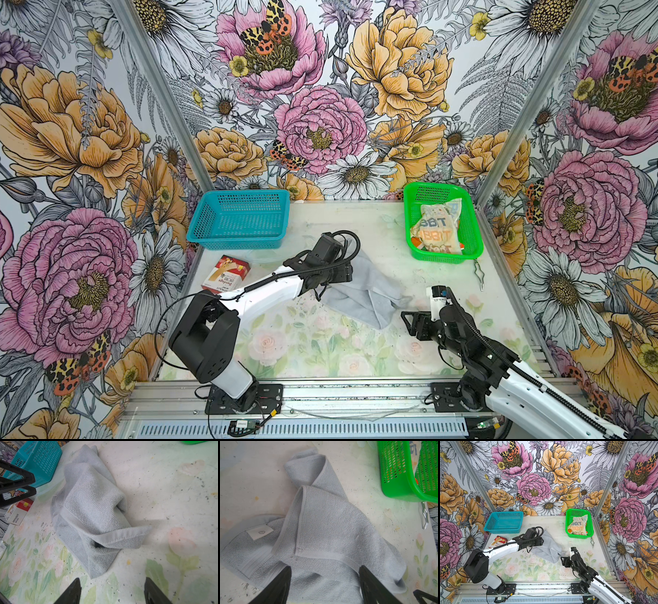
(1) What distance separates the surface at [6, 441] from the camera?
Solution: The depth at the surface at [6, 441] is 62.1 centimeters.
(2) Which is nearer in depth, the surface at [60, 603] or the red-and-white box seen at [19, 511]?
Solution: Depth-wise, of the surface at [60, 603] and the red-and-white box seen at [19, 511], the nearer is the surface at [60, 603].
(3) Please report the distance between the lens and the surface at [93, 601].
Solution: The surface at [93, 601] appears at a camera distance of 17.4 centimeters.
